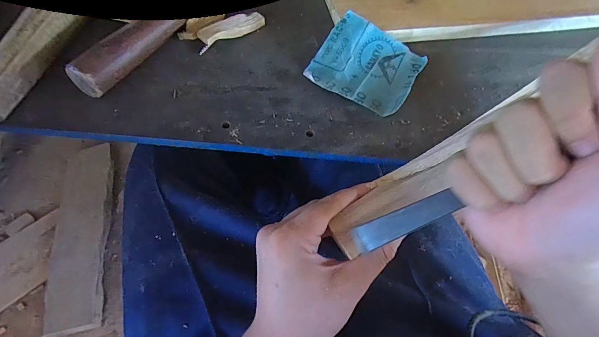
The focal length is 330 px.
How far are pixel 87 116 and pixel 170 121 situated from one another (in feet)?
0.216

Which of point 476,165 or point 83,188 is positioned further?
point 83,188

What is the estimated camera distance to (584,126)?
0.523 feet

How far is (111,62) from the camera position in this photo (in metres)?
0.266

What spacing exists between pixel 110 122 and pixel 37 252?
848 mm

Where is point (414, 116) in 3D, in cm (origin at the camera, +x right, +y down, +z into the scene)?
(10.1, -4.6, 29.3)

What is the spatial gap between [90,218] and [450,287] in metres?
0.906

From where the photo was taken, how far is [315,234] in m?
0.230

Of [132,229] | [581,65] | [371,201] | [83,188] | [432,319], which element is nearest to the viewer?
[581,65]

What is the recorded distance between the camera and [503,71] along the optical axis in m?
0.327

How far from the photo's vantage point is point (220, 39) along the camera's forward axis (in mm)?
319

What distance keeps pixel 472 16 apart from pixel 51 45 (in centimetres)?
39.3

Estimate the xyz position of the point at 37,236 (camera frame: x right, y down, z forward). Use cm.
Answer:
(-69.7, 18.1, 87.0)

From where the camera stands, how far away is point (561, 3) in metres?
0.360

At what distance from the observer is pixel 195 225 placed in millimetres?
382

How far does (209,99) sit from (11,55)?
0.494 ft

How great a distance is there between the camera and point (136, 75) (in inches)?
11.46

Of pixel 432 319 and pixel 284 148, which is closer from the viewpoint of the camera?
pixel 284 148

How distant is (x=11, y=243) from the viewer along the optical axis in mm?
843

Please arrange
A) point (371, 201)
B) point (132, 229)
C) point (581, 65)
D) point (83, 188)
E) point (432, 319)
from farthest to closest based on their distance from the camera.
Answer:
point (83, 188), point (132, 229), point (432, 319), point (371, 201), point (581, 65)

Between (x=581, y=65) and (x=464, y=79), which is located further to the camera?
(x=464, y=79)

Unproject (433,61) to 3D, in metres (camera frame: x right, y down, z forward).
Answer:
(0.131, -0.104, 0.329)

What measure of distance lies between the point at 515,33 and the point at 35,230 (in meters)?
1.102
